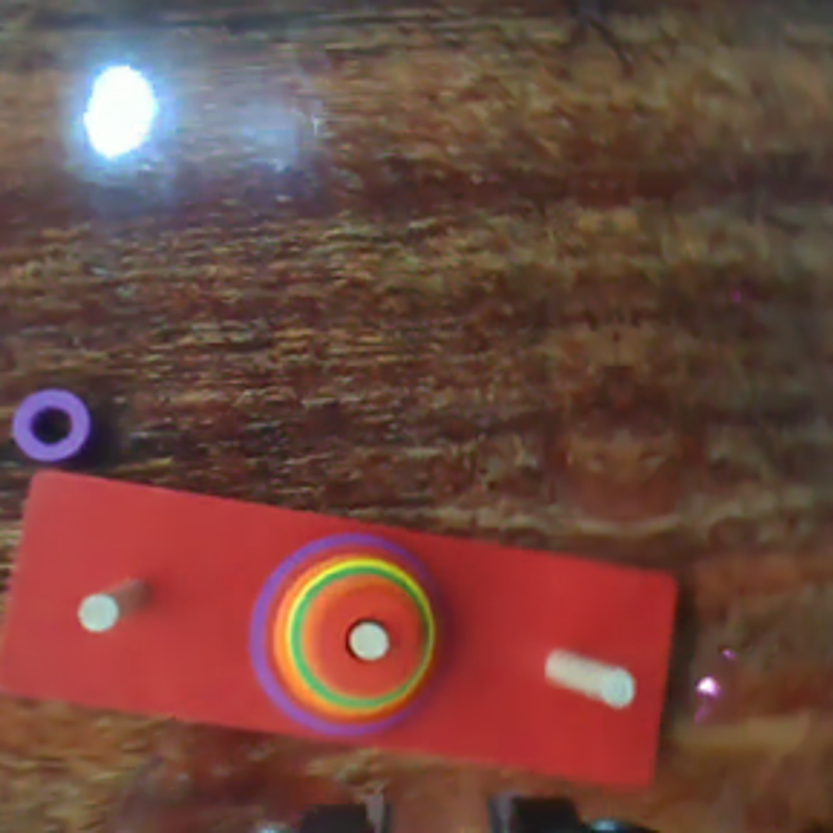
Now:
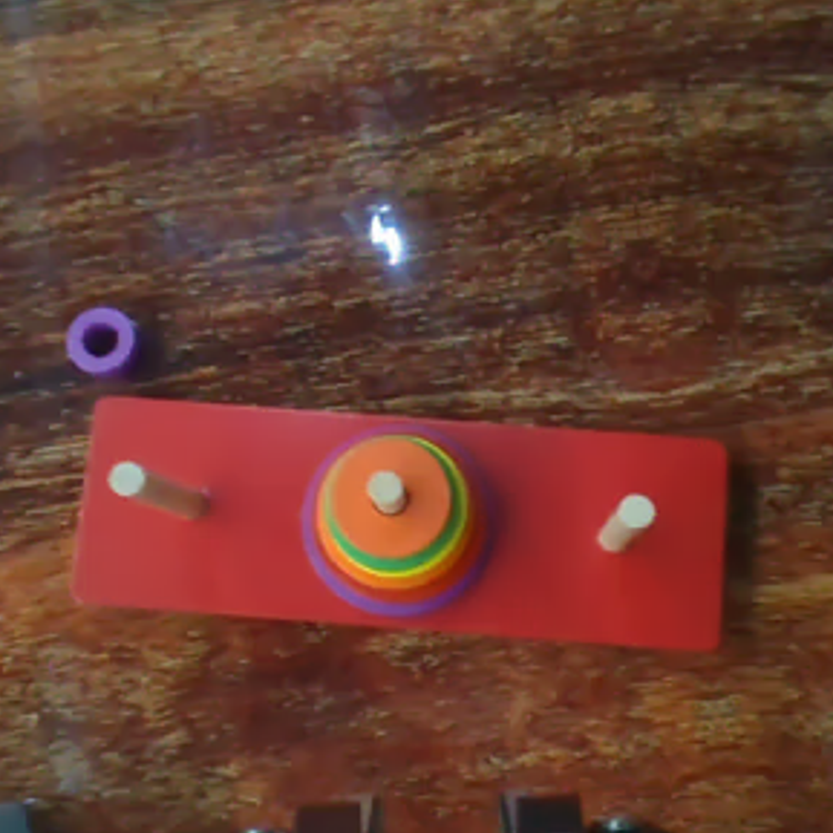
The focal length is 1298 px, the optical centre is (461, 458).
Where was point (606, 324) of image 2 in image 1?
[577, 448]
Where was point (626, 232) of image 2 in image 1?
[604, 354]
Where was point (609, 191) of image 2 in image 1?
[590, 310]
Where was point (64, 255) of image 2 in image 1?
[12, 322]
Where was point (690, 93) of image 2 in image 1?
[675, 216]
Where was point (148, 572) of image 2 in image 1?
[86, 678]
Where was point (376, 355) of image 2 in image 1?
[343, 461]
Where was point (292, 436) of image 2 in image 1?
[250, 545]
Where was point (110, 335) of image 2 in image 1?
[63, 421]
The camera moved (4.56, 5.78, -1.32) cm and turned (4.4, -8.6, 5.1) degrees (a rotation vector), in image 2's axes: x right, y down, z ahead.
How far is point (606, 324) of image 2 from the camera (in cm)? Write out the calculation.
Match in image 1: (577, 448)
Lens distortion: small
Corrected for the turn = (577, 448) rotated by (-4.4, 8.6, -5.1) degrees = (781, 529)
Shift in y = 529 - 324 = 205 px
Pixels from centre = 529 - 458 = 71 px
Depth = (focal length × move down - pixels from centre × move ahead) / shift = (1298 × 5.78 - 71 × (-1.32)) / 205 = (7502.44 - (-93.72)) / 205 = 7596.16 / 205 = 37.1 cm
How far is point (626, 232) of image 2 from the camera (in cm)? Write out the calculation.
Match in image 1: (604, 354)
Lens distortion: small
Corrected for the turn = (604, 354) rotated by (-4.4, 8.6, -5.1) degrees = (799, 431)
Shift in y = 431 - 232 = 199 px
Pixels from centre = 431 - 458 = -27 px
Depth = (focal length × move down - pixels from centre × move ahead) / shift = (1298 × 5.78 - (-27) × (-1.32)) / 199 = (7502.44 - 35.64) / 199 = 7466.8 / 199 = 37.5 cm
